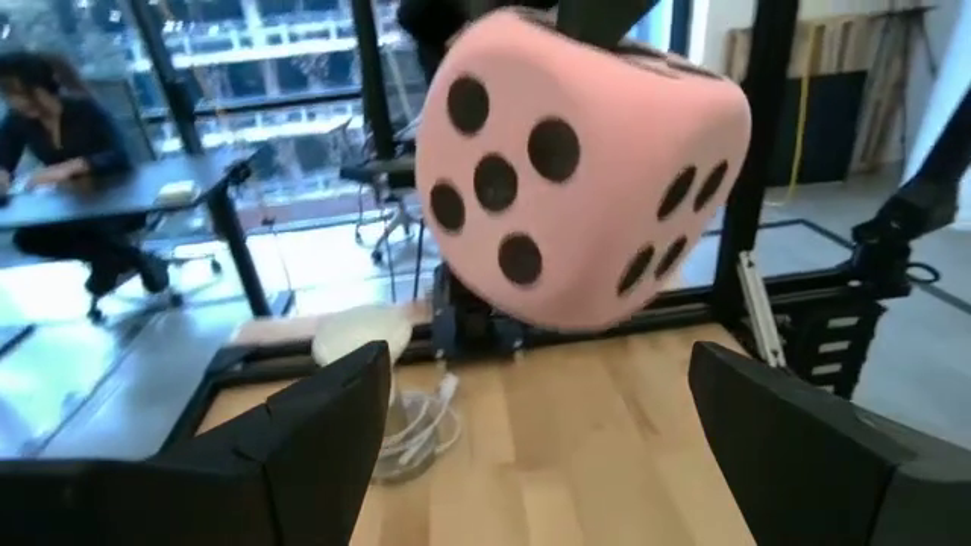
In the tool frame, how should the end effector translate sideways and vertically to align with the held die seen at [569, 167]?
right 0.014 m, up 0.036 m
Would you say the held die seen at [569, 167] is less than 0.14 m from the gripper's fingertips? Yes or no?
yes
